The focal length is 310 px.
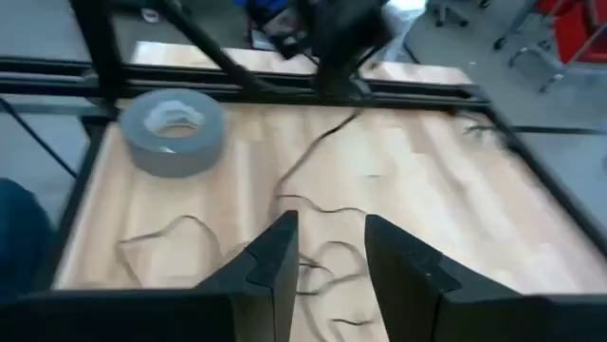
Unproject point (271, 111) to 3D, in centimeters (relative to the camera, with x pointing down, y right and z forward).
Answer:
(-10.8, -5.9, 54.3)

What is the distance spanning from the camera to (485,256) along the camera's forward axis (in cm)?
42.4

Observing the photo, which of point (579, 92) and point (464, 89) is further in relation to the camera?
point (579, 92)

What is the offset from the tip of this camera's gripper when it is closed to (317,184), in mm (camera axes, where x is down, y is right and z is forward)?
(-1, 8, 346)

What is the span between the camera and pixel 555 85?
104.83 inches

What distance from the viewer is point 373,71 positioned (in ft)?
2.267

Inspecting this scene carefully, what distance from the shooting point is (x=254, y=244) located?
0.255 ft

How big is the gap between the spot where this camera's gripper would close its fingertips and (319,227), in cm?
30.3

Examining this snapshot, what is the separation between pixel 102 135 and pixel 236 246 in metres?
0.265

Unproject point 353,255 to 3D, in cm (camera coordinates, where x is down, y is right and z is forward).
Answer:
(10.4, 6.1, 39.0)

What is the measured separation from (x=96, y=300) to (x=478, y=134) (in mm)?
679

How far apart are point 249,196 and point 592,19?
123.30 inches

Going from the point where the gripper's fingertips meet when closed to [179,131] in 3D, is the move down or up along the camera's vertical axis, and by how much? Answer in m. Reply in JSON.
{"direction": "up", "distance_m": 0.081}

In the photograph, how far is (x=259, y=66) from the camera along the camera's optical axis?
628 mm

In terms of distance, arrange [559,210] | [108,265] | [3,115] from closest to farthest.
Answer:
1. [108,265]
2. [559,210]
3. [3,115]

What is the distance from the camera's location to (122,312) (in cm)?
3.5

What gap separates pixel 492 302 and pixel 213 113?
0.438 m

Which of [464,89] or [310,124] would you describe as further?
[464,89]

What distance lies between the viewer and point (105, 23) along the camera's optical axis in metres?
0.408

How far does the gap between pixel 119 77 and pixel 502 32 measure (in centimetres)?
391.5

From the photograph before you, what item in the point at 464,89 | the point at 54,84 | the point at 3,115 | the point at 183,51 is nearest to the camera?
the point at 54,84

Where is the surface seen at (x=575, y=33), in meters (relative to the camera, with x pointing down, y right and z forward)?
(-1.096, 2.132, 2.398)

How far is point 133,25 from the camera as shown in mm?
1995

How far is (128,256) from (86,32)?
0.306 m

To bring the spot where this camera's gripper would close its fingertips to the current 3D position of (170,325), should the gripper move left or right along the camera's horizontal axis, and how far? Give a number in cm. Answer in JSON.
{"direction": "left", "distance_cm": 2.6}

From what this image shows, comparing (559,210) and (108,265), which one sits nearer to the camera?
(108,265)

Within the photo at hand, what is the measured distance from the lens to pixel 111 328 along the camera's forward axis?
0.035 meters
